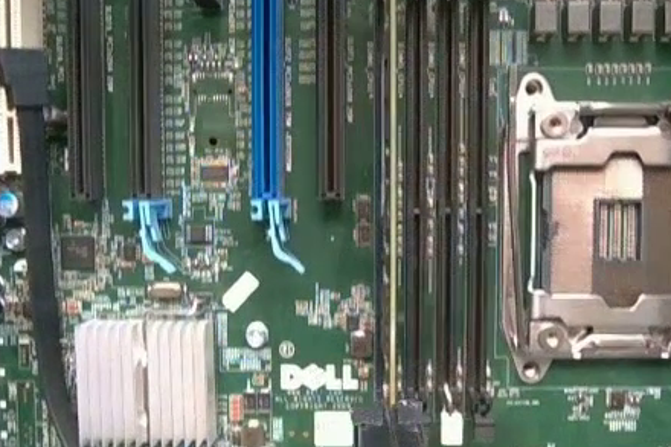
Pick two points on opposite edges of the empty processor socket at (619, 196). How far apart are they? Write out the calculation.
Real size ≈ 8.3 cm
Edge pixels: (618, 357), (620, 105)
Size in pixels = √((620 - 618)² + (357 - 105)²) = 252 px
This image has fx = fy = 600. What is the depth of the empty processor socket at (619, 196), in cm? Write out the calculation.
Distance = focal length × real size / size in pixels = 600 × 8.3 / 252 = 19.8 cm
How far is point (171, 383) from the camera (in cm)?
19.5
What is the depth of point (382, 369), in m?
0.202
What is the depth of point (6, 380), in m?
0.207
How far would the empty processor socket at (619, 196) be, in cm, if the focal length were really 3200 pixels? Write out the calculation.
Distance = focal length × real size / size in pixels = 3200 × 8.3 / 252 = 105.4 cm
